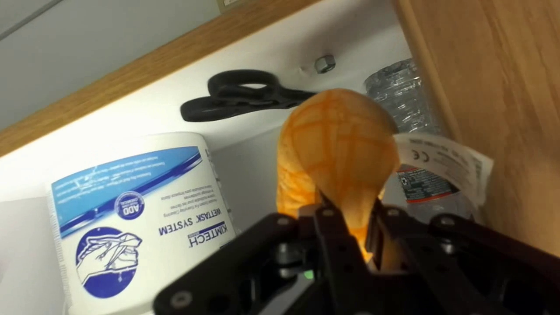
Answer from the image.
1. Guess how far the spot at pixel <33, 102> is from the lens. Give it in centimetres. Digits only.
69.4
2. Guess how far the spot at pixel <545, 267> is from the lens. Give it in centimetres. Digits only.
9.5
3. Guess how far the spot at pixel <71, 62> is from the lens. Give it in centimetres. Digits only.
65.8
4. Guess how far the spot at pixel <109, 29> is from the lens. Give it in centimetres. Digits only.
62.6
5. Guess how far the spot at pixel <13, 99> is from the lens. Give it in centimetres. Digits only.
71.1
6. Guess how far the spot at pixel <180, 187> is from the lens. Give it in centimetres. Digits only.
29.1
